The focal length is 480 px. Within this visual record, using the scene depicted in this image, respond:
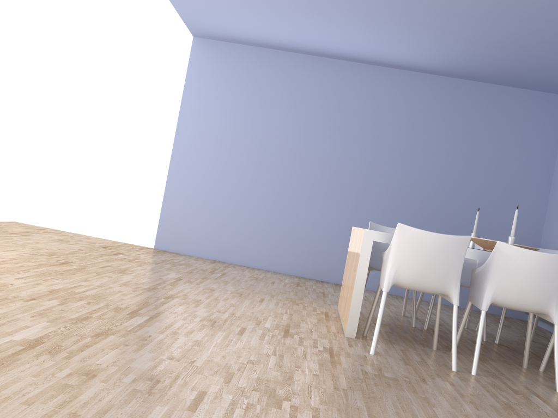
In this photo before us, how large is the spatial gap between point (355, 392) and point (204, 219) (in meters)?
4.11

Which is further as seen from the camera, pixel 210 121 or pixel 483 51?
pixel 210 121

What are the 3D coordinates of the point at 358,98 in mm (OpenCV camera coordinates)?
(966, -1344, 5885)

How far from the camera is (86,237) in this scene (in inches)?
232

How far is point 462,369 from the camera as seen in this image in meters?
2.88

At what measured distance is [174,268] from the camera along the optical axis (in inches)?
187

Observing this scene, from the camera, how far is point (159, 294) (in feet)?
11.2

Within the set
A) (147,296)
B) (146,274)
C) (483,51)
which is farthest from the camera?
(483,51)

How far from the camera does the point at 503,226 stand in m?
5.73

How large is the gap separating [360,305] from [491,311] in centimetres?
329

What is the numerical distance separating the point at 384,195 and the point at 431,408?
3918 mm

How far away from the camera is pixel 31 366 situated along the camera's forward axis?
69.9 inches

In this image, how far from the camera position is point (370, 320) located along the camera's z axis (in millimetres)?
3275

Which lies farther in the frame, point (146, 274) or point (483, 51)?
point (483, 51)

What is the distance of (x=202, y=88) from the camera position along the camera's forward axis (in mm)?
6026

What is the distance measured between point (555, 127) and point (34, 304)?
5736 millimetres

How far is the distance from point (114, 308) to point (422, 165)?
13.7 ft

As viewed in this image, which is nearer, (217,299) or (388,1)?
(217,299)

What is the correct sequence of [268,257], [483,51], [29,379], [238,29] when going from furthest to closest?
[268,257] → [238,29] → [483,51] → [29,379]

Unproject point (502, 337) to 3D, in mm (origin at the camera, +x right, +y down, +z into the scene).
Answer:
(1964, 1127, 4243)

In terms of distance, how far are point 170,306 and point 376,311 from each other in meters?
2.06

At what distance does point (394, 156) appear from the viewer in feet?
19.1

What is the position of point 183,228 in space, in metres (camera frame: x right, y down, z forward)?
(-1.18, 0.24, 6.01)
